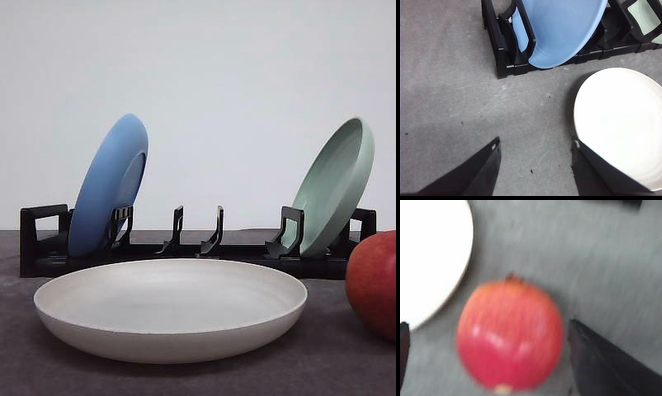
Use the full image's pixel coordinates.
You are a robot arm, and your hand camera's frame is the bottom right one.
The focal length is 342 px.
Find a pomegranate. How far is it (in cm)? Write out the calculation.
Location: (511, 334)
Edges: (485, 386), (535, 286)
Apparent span = sqrt((535 - 485)**2 + (386 - 286)**2) = 112 px
Actual span ~ 7.7 cm
Depth = focal length * actual span / apparent span = 342 * 7.7 / 112 = 23.5 cm
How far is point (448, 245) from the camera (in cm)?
34.7
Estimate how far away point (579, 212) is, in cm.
33.4
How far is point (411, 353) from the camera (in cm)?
30.7
